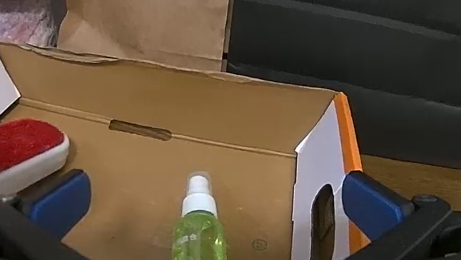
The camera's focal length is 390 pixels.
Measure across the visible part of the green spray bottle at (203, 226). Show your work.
True span ~ 2.8 cm
Endpoints: (175, 226), (222, 226)
Span in the image = 222 - 175 = 47 px
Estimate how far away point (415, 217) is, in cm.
7.8
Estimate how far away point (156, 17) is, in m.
0.36
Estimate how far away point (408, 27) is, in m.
0.28
